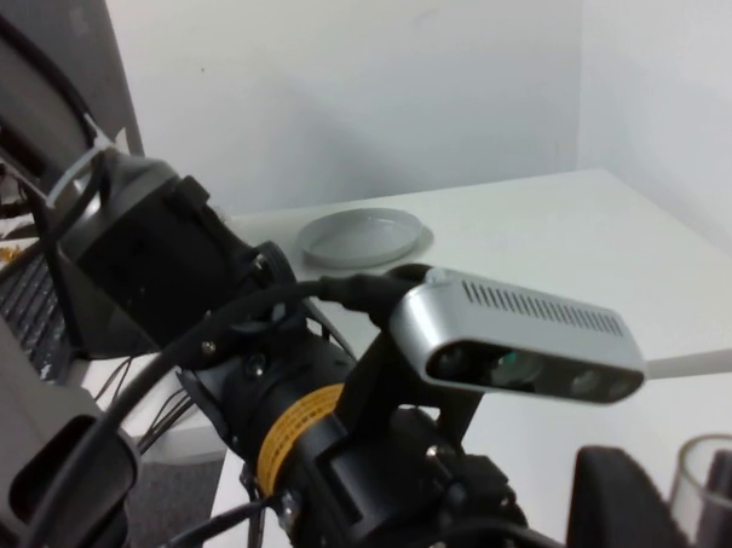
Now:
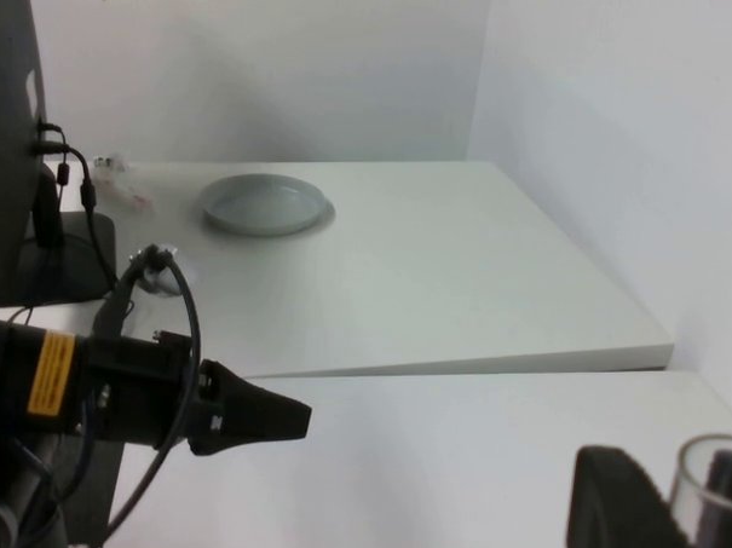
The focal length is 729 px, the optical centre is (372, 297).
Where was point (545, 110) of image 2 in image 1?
[650, 102]
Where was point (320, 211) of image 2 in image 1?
[417, 236]
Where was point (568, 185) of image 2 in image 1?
[685, 176]
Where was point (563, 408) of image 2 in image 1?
[703, 413]
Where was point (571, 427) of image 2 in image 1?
[715, 433]
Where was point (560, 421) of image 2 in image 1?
[701, 427]
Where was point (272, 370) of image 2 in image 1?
hidden
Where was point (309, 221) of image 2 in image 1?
[405, 248]
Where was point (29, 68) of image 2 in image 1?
[121, 128]
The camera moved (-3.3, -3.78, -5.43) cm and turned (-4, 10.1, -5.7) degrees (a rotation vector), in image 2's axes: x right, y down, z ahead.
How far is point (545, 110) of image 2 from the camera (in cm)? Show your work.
In image 1: (650, 102)
Lens distortion: small
With the camera's turn undone = (650, 102) rotated by (4, -10.1, 5.7) degrees = (534, 80)
Parallax in y = 80 - 110 = -30 px
Pixels from centre = 80 - 297 = -217 px
Depth = (focal length * move down - pixels from centre * move ahead) / parallax = (729 * (-3.78) - (-217) * (-5.43)) / (-30) = (-2755.62 - 1178.31) / (-30) = -3933.93 / (-30) = 131.1 cm
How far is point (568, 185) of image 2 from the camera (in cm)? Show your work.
In image 1: (685, 176)
Lens distortion: small
With the camera's turn undone = (685, 176) rotated by (4, -10.1, 5.7) degrees = (557, 156)
Parallax in y = 156 - 185 = -29 px
Pixels from centre = 156 - 297 = -141 px
Depth = (focal length * move down - pixels from centre * move ahead) / parallax = (729 * (-3.78) - (-141) * (-5.43)) / (-29) = (-2755.62 - 765.63) / (-29) = -3521.25 / (-29) = 121.4 cm
